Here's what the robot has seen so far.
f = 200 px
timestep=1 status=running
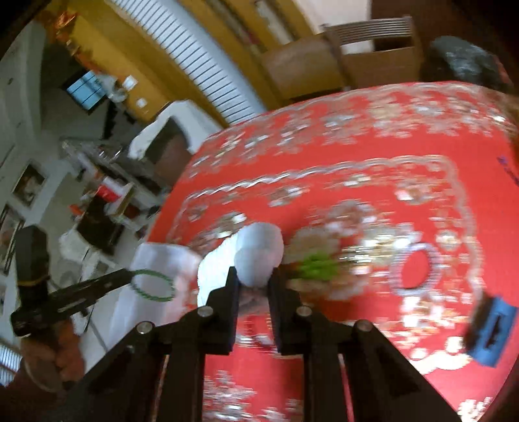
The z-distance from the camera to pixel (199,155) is 0.61 metres.
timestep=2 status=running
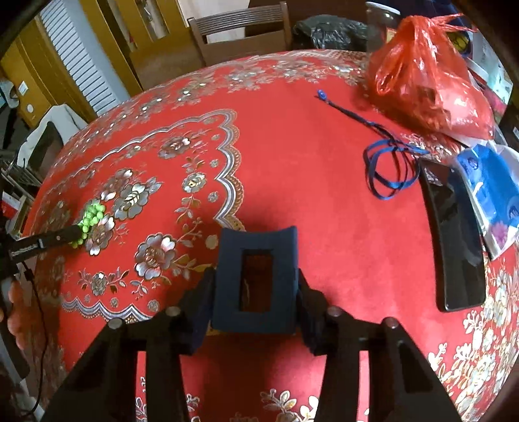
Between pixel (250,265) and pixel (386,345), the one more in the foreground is pixel (386,345).
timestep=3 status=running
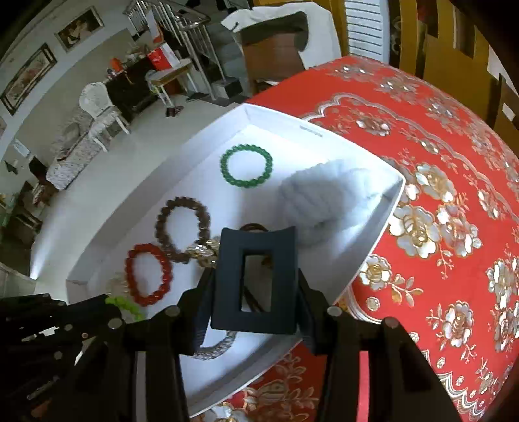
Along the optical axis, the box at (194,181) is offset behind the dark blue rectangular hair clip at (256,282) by 0.07 metres.
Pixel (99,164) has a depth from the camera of 2.07 metres.
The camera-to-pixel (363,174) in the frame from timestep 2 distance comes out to 0.16 metres.
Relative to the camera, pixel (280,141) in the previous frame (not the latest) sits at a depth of 0.20 metres.
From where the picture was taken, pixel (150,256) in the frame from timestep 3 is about 0.18 metres away.
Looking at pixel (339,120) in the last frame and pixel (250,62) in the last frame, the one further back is pixel (250,62) in the last frame.
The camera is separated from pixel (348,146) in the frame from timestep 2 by 0.18 metres.
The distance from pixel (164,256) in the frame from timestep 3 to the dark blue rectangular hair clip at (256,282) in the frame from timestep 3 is 0.09 metres.
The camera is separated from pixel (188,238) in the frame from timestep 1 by 0.39 metres.
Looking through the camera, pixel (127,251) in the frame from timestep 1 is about 2.48 metres away.
